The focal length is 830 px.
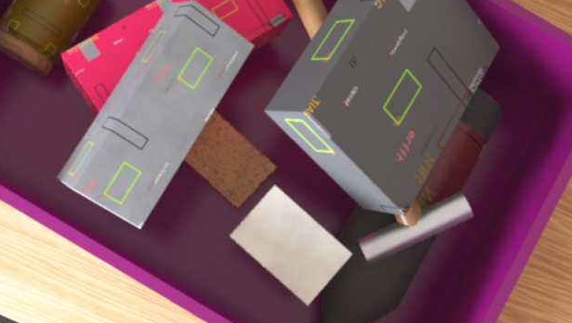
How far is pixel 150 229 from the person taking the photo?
2.924 ft

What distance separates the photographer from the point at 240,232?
76.6 centimetres

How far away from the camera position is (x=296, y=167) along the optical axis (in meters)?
0.910

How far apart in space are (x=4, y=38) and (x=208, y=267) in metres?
0.317

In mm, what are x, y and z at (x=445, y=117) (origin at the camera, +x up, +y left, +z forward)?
(42, -153, 788)

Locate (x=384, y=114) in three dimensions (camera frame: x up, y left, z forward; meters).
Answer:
(0.042, -0.089, 0.740)

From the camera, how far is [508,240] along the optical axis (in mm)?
792

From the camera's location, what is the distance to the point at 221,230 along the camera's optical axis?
0.895 metres

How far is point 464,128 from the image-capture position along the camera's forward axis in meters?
0.839

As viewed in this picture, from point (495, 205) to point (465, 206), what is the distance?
0.491 ft

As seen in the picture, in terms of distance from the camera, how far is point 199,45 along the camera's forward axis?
730 millimetres

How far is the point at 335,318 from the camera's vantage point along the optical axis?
826mm

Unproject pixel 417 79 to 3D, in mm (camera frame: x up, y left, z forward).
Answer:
(76, -122, 762)

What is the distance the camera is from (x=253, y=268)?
892mm

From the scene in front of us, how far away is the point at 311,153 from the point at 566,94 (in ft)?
1.004
